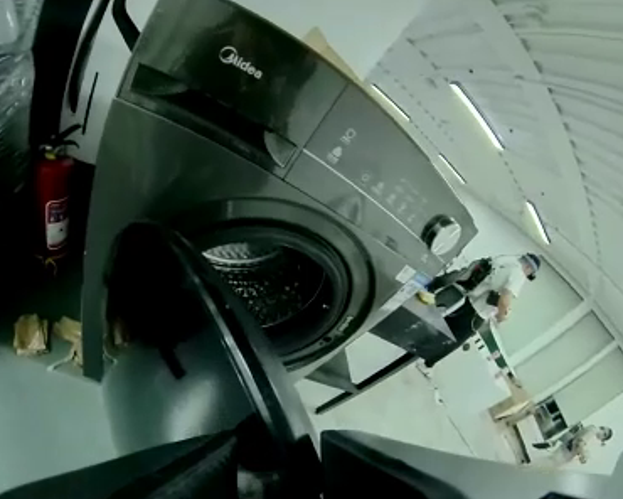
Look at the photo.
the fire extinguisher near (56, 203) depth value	21.0 inches
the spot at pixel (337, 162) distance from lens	11.9 inches
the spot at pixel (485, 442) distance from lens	88.5 inches
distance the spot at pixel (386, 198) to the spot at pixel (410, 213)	2.1 inches
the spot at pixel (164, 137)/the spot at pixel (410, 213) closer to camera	the spot at pixel (164, 137)
